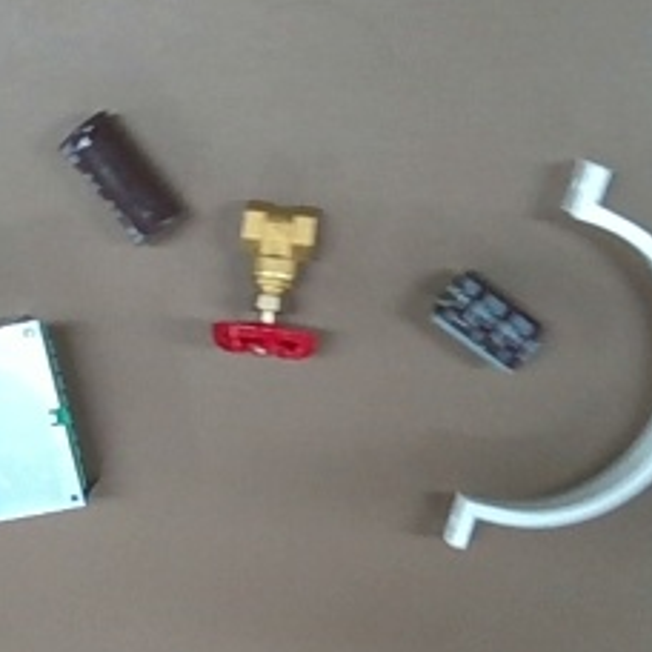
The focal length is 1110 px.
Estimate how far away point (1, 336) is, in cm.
54.6
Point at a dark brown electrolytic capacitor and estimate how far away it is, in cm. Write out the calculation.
Position in the image: (98, 147)
Endpoints: (81, 124), (166, 228)
Apparent size = √((166 - 81)² + (228 - 124)²) = 134 px
Actual size ≈ 6.4 cm
Depth = focal length · actual size / apparent size = 1110 · 6.4 / 134 = 53.0 cm
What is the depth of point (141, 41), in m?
0.53
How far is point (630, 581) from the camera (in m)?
0.59
